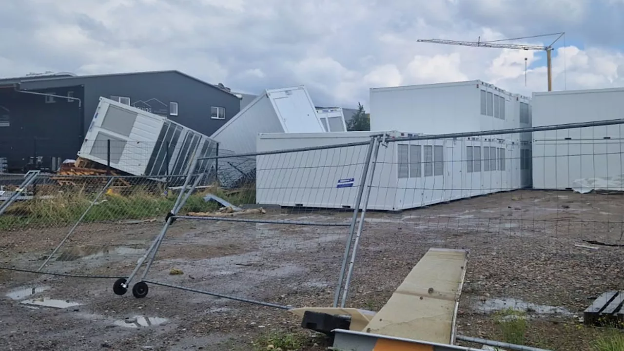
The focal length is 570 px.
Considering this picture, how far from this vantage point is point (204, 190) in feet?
62.4

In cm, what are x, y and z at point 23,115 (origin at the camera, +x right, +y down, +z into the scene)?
(-1521, -318, 3016)

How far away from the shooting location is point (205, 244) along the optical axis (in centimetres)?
1162

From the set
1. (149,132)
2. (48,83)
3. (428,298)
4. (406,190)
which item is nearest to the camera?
(428,298)

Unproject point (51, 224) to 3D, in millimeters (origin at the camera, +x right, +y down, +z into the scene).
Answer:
(-6220, 1172, 13672)

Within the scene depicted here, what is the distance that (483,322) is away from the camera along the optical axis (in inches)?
223

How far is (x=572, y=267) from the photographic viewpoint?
8430 mm

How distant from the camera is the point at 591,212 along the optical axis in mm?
14922

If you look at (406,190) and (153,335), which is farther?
(406,190)

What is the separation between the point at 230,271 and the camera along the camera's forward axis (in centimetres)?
873

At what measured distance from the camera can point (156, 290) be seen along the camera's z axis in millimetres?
7332

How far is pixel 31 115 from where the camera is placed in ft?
98.5

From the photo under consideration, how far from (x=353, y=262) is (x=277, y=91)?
17.9m

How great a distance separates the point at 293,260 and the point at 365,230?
383 cm

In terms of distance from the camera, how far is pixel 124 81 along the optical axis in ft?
100

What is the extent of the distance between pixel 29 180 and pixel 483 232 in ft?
28.8

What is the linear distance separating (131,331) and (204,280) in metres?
2.46

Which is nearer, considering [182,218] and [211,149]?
[182,218]

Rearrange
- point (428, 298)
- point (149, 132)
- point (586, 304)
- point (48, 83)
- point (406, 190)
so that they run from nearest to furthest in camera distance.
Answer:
point (428, 298) → point (586, 304) → point (406, 190) → point (149, 132) → point (48, 83)

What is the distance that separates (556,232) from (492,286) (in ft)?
18.5

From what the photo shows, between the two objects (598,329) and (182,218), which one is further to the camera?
(182,218)

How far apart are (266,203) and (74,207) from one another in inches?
239

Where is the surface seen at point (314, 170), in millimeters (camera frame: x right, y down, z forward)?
(71, -123, 15188)
